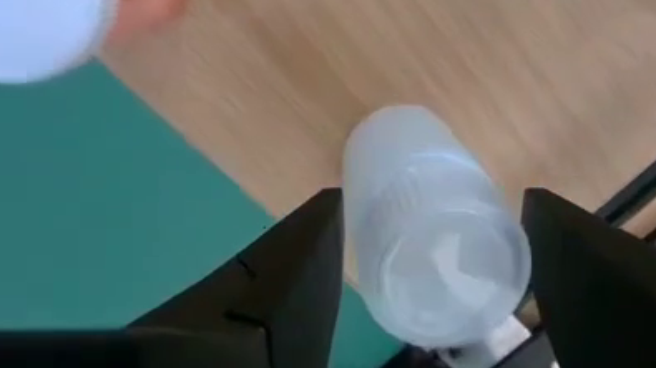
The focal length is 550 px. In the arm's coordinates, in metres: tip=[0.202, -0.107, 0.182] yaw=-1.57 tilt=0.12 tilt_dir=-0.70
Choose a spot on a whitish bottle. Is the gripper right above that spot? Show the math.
Whitish bottle: pixel (429, 229)
Going straight down, the gripper lands at: (446, 220)
Offset right in the picture: about -0.006 m
Offset up in the picture: about 0.006 m
Picture right, in the arm's axes = (cos(yaw), sin(yaw)) = (cos(-1.57), sin(-1.57)) = (0.001, -1.000)
Picture up, in the arm's axes = (-sin(yaw), cos(yaw)) = (1.000, 0.001)
Move = offset right * picture right + offset up * picture up = -0.006 * (0.001, -1.000) + 0.006 * (1.000, 0.001) = (0.006, 0.006) m
Goal = tip + move = (0.202, -0.107) + (0.006, 0.006) = (0.208, -0.101) m
Distance to move = sqrt(0.006^2 + 0.006^2) = 0.008 m
Lined up (within 0.02 m)? 0.008 < 0.02, so yes
